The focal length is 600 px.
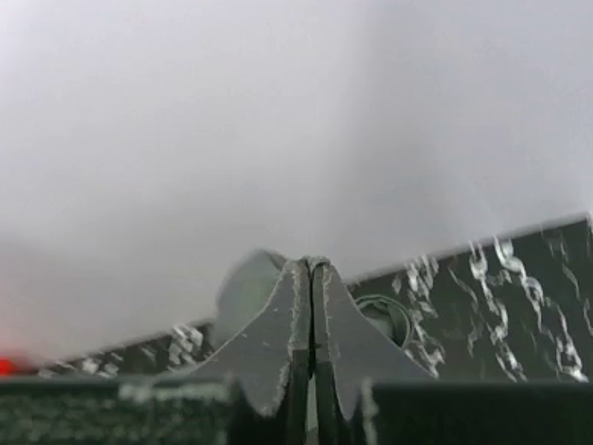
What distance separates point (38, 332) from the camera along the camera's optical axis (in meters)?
0.89

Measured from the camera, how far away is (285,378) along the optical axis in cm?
8.0

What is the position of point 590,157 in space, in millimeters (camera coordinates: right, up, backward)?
(366, 81, -723)

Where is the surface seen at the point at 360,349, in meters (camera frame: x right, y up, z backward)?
(0.010, -0.019, -0.091)

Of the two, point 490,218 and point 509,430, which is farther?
point 490,218

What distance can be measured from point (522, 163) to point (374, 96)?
0.22 metres

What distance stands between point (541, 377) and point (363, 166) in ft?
1.03

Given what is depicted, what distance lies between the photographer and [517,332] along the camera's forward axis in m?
0.71

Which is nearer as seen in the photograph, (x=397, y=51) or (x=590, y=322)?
(x=397, y=51)

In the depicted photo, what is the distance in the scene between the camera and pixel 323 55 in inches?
23.69

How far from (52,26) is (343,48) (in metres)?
0.28

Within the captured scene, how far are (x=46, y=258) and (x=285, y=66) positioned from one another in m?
0.41

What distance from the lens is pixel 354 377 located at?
80 mm

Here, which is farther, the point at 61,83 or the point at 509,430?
the point at 61,83

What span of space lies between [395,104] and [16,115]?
15.89 inches

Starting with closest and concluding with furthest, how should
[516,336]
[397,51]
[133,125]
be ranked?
[397,51], [133,125], [516,336]

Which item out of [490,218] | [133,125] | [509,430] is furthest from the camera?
[490,218]

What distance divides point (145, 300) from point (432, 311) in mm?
398

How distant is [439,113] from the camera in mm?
662

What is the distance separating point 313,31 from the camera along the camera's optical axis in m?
0.58

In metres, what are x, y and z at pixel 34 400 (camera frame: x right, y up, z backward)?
(-0.015, -0.010, -0.035)

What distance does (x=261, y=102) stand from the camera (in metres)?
0.64

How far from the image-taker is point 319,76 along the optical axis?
619 millimetres
